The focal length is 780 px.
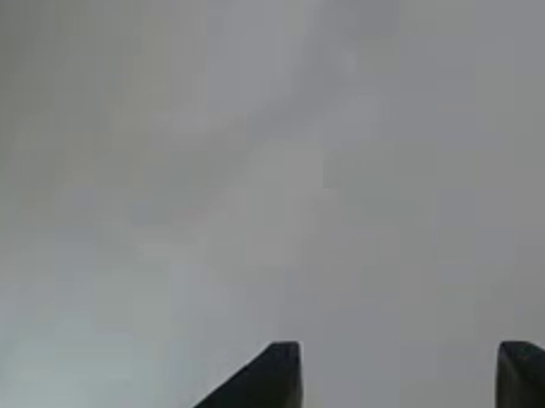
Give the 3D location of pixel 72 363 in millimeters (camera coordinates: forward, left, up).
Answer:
(275, 70, -57)

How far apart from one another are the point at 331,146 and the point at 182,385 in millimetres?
116

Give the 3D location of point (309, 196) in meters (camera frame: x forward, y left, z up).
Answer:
(0.313, -0.015, 0.003)

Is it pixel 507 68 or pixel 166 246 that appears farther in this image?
pixel 507 68

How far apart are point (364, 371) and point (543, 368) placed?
193 millimetres

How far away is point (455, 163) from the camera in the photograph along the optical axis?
1.071 feet

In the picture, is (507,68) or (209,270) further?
(507,68)

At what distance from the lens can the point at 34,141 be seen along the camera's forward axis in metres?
0.315

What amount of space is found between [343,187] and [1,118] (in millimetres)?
139

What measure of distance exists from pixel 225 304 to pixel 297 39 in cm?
12.9

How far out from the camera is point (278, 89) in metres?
0.336

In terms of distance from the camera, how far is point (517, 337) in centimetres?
29.2

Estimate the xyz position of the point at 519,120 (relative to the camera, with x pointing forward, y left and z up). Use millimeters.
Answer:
(339, -110, 37)

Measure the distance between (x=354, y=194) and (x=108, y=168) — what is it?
9.8 cm

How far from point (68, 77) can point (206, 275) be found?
10.5 cm

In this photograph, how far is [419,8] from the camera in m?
0.363

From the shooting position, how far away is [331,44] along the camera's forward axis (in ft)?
1.144

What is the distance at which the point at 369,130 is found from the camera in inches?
12.99

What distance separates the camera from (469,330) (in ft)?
0.958

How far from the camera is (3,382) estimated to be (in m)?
0.271
